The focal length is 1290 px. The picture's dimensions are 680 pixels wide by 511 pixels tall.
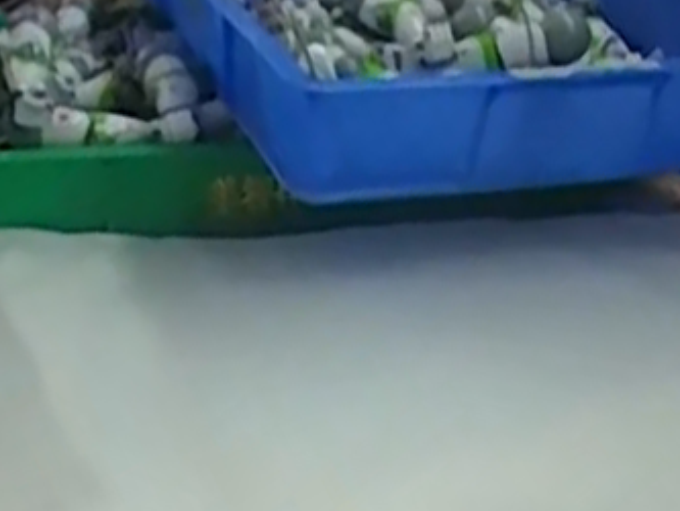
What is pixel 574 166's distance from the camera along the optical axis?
0.841 meters

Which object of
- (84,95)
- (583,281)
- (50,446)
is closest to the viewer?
(50,446)

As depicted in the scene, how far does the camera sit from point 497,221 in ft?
3.082

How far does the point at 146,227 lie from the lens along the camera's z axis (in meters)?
0.901

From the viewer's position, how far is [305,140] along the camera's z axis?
78.2 cm

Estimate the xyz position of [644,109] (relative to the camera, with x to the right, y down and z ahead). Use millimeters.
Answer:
(189, -91, 830)

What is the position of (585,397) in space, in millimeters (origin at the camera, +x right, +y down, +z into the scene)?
(146, 85, 786)

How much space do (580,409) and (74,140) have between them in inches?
15.52

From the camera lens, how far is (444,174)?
81.1cm

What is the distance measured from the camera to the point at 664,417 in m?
0.771

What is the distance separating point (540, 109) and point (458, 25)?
141 mm

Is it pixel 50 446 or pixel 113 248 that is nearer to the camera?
pixel 50 446

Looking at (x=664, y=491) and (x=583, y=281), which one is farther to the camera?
(x=583, y=281)

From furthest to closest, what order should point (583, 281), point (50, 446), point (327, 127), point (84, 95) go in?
point (84, 95) → point (583, 281) → point (327, 127) → point (50, 446)

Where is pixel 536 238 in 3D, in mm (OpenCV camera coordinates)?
(137, -12, 926)

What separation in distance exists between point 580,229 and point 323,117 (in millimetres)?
261

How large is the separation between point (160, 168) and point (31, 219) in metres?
0.094

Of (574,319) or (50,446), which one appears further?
(574,319)

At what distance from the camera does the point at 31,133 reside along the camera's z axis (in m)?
0.875

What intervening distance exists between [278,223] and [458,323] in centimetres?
18.4

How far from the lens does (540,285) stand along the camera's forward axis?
87.4 centimetres

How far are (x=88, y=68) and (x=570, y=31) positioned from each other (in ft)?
1.250

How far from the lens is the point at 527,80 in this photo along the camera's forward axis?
31.50 inches
